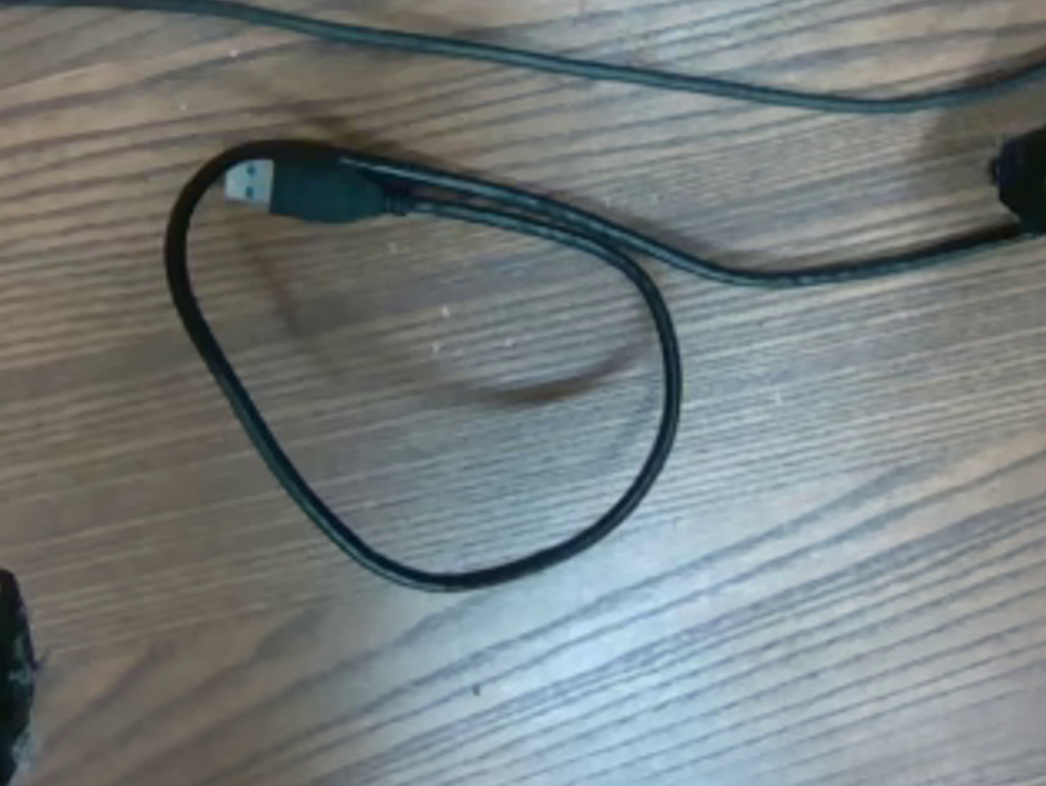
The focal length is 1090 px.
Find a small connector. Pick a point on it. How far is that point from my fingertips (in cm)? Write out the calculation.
Where the fingertips would meet: at (562, 637), depth ~ 9.5 cm
Small connector: at (308, 188), depth ~ 28.0 cm
Ahead = object depth - fingertip depth = 28.0 - 9.5 = 18.5 cm
Right of the fingertips ~ -6.8 cm
Down from the fingertips ~ -5.1 cm
Straight-line distance = sqrt(ahead**2 + right**2 + down**2) = sqrt(18.5**2 + (-6.8)**2 + (-5.1)**2) = 20.4 cm
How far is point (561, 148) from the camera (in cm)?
29.1
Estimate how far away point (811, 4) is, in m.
0.285
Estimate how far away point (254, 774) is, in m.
0.332
